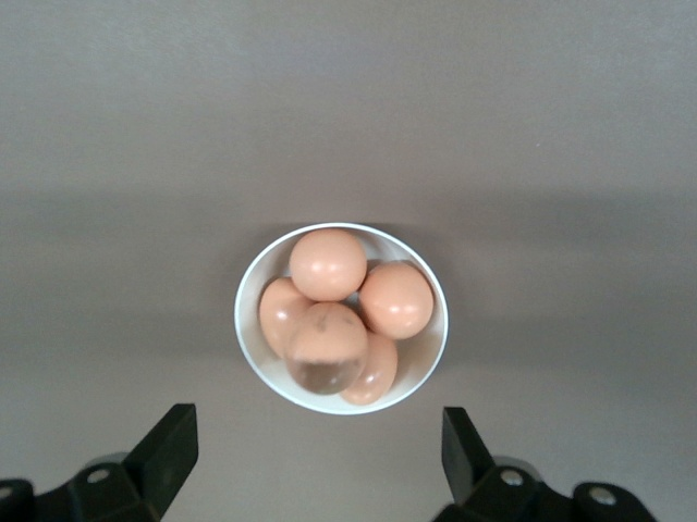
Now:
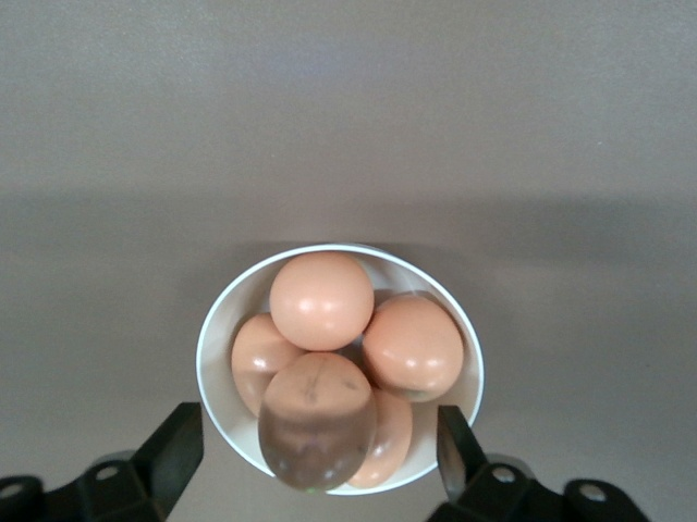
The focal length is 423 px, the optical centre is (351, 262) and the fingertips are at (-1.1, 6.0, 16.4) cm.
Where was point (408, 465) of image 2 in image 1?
[394, 391]
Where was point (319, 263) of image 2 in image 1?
[326, 236]
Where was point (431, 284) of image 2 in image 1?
[411, 254]
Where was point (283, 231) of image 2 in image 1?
[297, 214]
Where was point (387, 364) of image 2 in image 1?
[376, 311]
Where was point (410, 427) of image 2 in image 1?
[394, 361]
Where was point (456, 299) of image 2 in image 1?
[430, 266]
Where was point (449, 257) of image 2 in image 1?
[425, 234]
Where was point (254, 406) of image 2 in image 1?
[277, 347]
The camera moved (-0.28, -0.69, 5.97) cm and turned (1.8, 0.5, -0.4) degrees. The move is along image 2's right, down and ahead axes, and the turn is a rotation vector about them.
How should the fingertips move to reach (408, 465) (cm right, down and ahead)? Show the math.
Same point in image 1: (394, 391)
Lens distortion: small
Without the rotation = (394, 391) rotated by (-1.8, -0.5, 0.4) degrees = (390, 406)
Disparity in y = 406 - 465 = -59 px
Pixels from centre = 406 - 262 = 144 px
Depth = (focal length * move down - pixels from centre * move ahead) / disparity = (423 * (-0.69) - 144 * 5.97) / (-59) = (-291.87 - 859.68) / (-59) = -1151.55 / (-59) = 19.5 cm
Right of the camera ~ 2.7 cm
Down from the camera ~ 9.5 cm
Offset = (right, down, depth) - fingertips = (2.7, 9.5, 19.5) - (-1.1, 6.0, 16.4) = (3.8, 3.5, 3.1) cm
Would closing now pinch that exact spot? no
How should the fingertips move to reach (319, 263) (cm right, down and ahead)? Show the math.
Same point in image 1: (326, 236)
Lens distortion: small
Without the rotation = (326, 236) rotated by (-1.8, -0.5, 0.4) degrees = (322, 249)
Disparity in y = 249 - 263 = -14 px
Pixels from centre = 249 - 262 = -13 px
Depth = (focal length * move down - pixels from centre * move ahead) / disparity = (423 * (-0.69) - (-13) * 5.97) / (-14) = (-291.87 - (-77.61)) / (-14) = -214.26 / (-14) = 15.3 cm
Right of the camera = (x - centre x) * depth / focal length = (319 - 351) * 15.3 / 423 = -1.2 cm
Down from the camera = (y - centre y) * depth / focal length = (263 - 262) * 15.3 / 423 = 0.0 cm
Offset = (right, down, depth) - fingertips = (-1.2, 0.0, 15.3) - (-1.1, 6.0, 16.4) = (-0.1, -6.0, -1.1) cm
Would closing now pinch that exact spot? no
